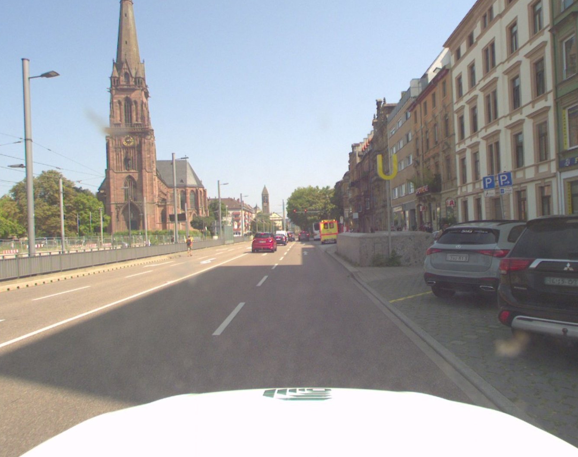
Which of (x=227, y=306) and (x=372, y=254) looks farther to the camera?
(x=372, y=254)

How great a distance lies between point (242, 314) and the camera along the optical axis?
7833 mm

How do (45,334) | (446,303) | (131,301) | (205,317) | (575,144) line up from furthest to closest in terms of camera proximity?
(575,144) → (131,301) → (446,303) → (205,317) → (45,334)

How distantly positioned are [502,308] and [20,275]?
1725 centimetres

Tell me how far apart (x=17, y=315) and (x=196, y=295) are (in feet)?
12.5

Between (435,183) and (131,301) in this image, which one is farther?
(435,183)

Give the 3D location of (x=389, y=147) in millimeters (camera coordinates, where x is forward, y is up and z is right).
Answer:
(62107, 11861, 14887)

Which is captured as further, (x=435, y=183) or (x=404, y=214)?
(x=404, y=214)

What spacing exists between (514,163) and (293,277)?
1926 cm

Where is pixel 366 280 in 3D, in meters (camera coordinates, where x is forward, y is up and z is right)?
(12.56, -1.56, 2.33)

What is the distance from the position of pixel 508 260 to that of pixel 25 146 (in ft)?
61.2

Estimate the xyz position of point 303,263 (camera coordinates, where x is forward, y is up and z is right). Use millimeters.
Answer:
(21187, -1735, 751)

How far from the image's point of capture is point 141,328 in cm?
682

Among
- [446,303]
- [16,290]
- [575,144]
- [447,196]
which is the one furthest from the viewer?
[447,196]

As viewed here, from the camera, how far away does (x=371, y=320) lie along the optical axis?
23.2 ft

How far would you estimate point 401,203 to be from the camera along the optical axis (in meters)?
56.0

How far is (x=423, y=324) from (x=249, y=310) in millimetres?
3359

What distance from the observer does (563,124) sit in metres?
21.2

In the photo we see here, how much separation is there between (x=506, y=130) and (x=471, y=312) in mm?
23515

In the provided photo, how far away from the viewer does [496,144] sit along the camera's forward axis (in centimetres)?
2838

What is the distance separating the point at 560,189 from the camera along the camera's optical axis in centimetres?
2156

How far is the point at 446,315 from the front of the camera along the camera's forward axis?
288 inches

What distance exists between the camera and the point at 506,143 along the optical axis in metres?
26.8
